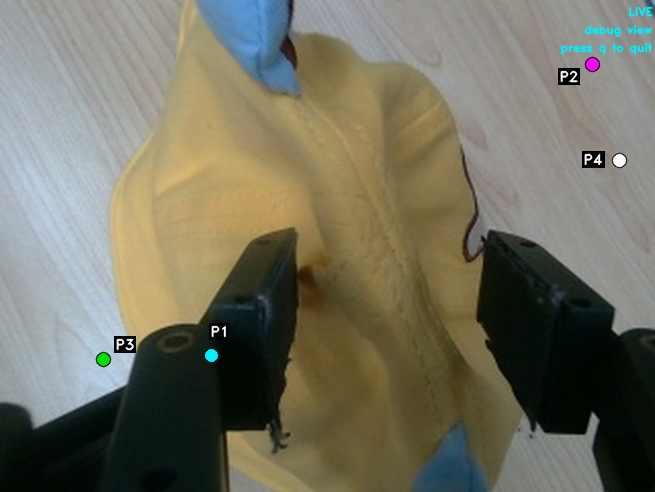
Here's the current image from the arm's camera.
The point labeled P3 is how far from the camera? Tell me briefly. 20.1 cm.
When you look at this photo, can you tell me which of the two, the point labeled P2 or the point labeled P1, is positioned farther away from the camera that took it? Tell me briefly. It's the point labeled P2.
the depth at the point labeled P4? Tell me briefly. That's 24.8 cm.
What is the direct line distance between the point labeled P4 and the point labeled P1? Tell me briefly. Straight line: 26.7 cm.
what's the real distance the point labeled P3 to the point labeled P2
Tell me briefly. 30.3 cm or so.
